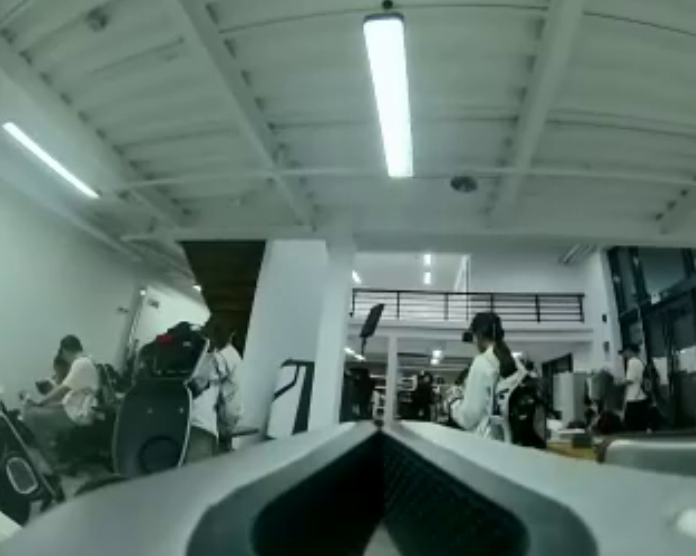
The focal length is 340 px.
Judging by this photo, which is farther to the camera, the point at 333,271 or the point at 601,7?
the point at 333,271

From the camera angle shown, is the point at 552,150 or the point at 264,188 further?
the point at 264,188

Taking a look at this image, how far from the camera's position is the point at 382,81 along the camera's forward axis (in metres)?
1.503

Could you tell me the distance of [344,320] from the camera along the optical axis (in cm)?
306.0

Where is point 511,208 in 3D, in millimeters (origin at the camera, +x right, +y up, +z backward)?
(1452, 605, -2725)

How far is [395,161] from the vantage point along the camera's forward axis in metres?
2.093

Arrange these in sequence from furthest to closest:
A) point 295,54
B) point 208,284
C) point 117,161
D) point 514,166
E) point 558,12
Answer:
point 208,284, point 117,161, point 514,166, point 295,54, point 558,12

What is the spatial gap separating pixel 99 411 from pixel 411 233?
319.1 cm

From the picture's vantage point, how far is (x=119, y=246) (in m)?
4.027

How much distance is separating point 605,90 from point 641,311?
6193 millimetres

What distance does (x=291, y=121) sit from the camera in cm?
226.7

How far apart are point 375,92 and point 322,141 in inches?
37.13

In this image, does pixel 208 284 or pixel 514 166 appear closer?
pixel 514 166

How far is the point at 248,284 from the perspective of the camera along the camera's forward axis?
439.2 centimetres

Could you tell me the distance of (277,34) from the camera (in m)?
1.594

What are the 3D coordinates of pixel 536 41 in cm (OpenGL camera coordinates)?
(99.6, 126.1, -138.0)

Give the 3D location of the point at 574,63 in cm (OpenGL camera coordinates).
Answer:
(128.2, 121.6, -144.7)

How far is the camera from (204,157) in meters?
2.759

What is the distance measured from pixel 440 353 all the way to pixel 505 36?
640.9cm

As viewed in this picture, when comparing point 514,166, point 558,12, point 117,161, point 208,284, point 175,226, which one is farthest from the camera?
point 208,284

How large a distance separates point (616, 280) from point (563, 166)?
19.740 ft

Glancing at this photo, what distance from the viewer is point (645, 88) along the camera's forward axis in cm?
143.1

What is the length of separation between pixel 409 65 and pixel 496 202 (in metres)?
1.563
